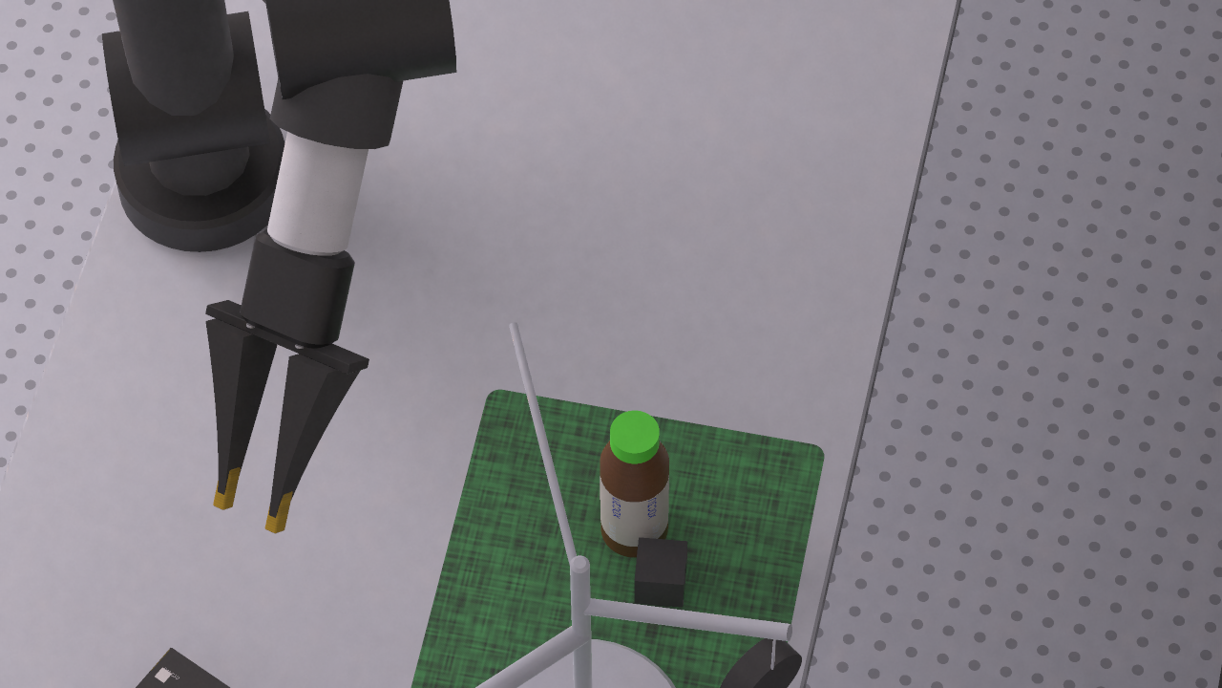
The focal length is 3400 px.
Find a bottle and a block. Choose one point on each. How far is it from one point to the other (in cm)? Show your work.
Bottle: at (634, 483), depth ≈ 207.9 cm
Block: at (661, 572), depth ≈ 211.6 cm
Gap in the image plane ≈ 5.9 cm
Depth gap = 211.6 - 207.9 = 3.7 cm
Straight-line distance = √(gap in the image plane² + depth gap²) = √(5.9² + 3.7²) = 7.0 cm
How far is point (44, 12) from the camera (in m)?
3.137
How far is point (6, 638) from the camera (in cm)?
212.9
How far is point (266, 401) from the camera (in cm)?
221.7
